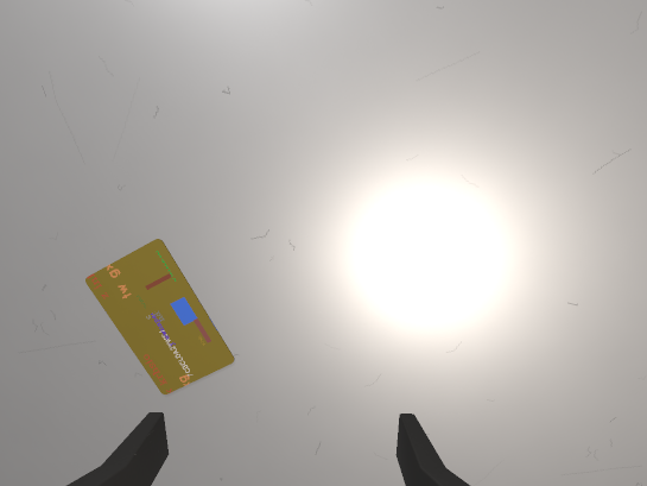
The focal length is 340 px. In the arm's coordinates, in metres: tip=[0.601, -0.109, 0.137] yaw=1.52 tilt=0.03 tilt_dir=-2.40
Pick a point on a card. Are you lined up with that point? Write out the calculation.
Card: pixel (160, 317)
Where the gripper would land: (301, 322)
Offset right in the image: about -0.084 m
Offset up in the image: about 0.003 m
Image right, in the arm's axes = (cos(yaw), sin(yaw)) = (cos(1.52), sin(1.52)) = (0.051, 0.999)
Image up, in the arm's axes = (-sin(yaw), cos(yaw)) = (-0.999, 0.051)
Move = offset right * image right + offset up * image up = -0.084 * (0.051, 0.999) + 0.003 * (-0.999, 0.051) = (-0.007, -0.084) m
Goal = tip + move = (0.601, -0.109) + (-0.007, -0.084) = (0.594, -0.193) m
Distance to move = sqrt((-0.007)^2 + (-0.084)^2) = 0.084 m
Lined up (within 0.02 m)? 0.084 >= 0.02, so no
